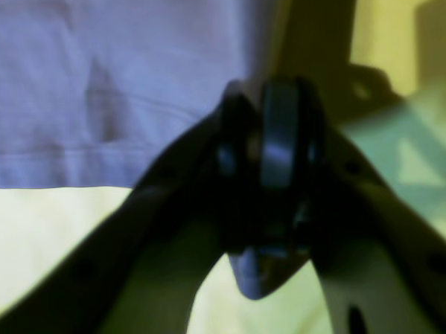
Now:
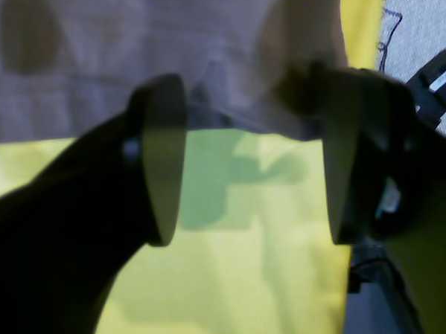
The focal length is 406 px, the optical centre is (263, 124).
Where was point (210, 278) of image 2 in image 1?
out of view
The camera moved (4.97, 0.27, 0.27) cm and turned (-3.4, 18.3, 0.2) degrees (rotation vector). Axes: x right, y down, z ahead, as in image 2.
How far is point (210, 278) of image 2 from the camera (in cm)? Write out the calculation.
Same point in image 1: out of view, so can't triangulate
Depth ≈ 18.9 cm
